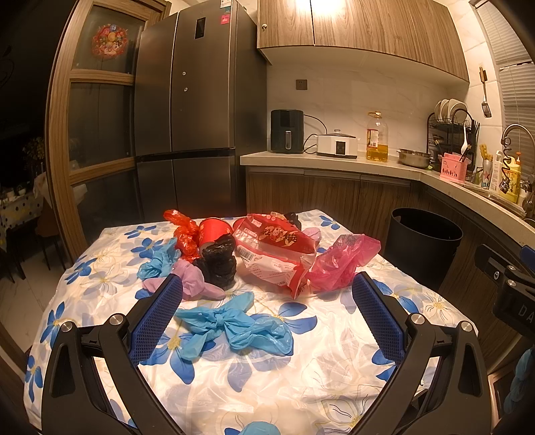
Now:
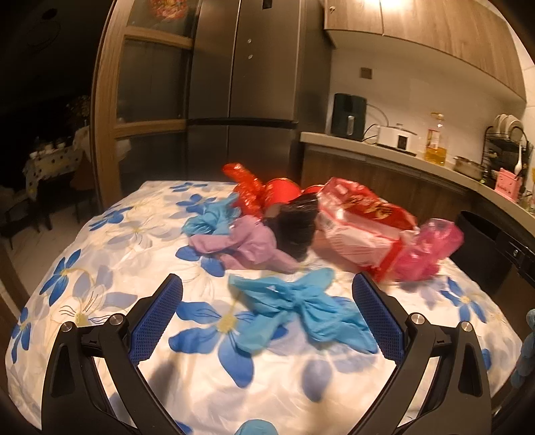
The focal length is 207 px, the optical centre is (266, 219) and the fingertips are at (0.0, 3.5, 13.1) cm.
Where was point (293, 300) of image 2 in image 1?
[216, 322]
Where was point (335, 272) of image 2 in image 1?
[254, 294]
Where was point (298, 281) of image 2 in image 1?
[221, 306]
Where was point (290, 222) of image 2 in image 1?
[213, 261]
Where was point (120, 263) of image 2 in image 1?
[96, 309]
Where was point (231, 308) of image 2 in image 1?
[176, 331]
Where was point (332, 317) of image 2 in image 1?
[245, 331]
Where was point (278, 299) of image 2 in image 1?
[205, 322]
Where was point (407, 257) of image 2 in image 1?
[319, 273]
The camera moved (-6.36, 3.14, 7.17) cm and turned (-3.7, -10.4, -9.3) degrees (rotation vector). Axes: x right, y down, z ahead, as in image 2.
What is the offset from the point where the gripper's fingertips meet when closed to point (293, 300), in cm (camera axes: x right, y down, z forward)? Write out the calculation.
Match in image 1: (216, 322)
Lens distortion: too large to triangulate
Depth ≈ 18.1 cm
Right of the camera ≈ 2.5 cm
Down from the camera ≈ 7.6 cm
Offset = (right, down, depth) − fingertips = (2.5, 7.6, 18.1) − (0.0, 3.5, 13.1) = (2.5, 4.1, 5.0) cm
Between the fingers? no
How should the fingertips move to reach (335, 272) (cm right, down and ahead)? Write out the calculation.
Match in image 1: (254, 294)
Lens distortion: too large to triangulate
Depth ≈ 25.4 cm
Right of the camera ≈ 9.0 cm
Down from the camera ≈ 7.0 cm
Offset = (right, down, depth) − fingertips = (9.0, 7.0, 25.4) − (0.0, 3.5, 13.1) = (9.0, 3.5, 12.3) cm
Between the fingers? no
